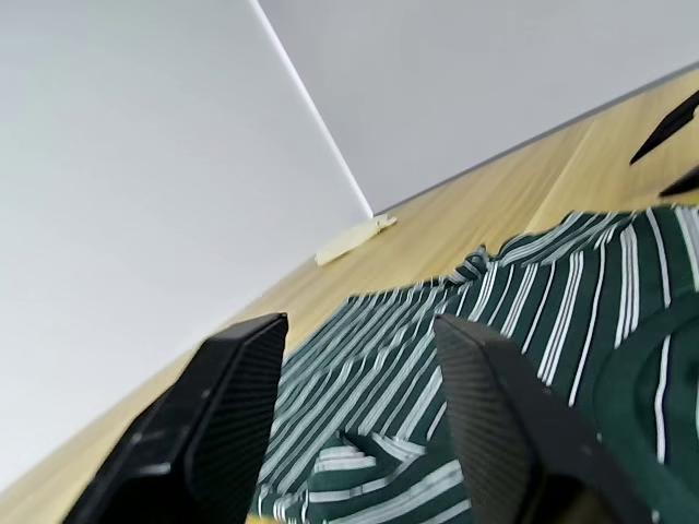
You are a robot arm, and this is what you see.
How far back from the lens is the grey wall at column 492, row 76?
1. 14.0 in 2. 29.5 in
2.

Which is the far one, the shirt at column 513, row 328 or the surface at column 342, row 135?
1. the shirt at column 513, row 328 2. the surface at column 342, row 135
2.

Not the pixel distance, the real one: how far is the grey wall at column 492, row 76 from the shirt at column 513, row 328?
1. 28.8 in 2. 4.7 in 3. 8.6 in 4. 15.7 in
1.

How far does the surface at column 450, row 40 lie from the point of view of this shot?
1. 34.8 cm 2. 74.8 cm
2.

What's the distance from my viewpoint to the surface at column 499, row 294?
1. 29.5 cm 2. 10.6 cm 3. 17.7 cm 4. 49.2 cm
1.

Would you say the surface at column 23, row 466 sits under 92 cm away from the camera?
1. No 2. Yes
2.

